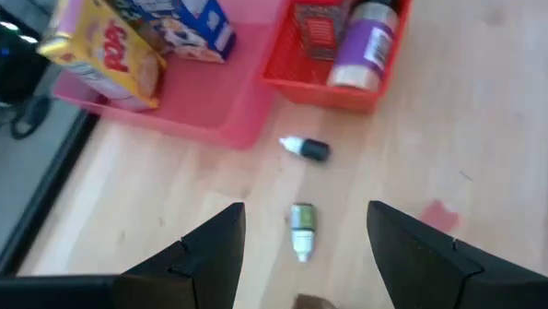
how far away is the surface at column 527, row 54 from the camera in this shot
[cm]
approximately 26.0 cm
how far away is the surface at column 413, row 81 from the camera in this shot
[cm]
approximately 28.5 cm
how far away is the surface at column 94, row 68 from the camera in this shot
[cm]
approximately 30.3 cm
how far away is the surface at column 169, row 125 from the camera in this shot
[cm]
approximately 29.6 cm
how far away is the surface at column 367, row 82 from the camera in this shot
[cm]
approximately 25.1 cm
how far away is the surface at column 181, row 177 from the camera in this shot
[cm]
approximately 33.2 cm
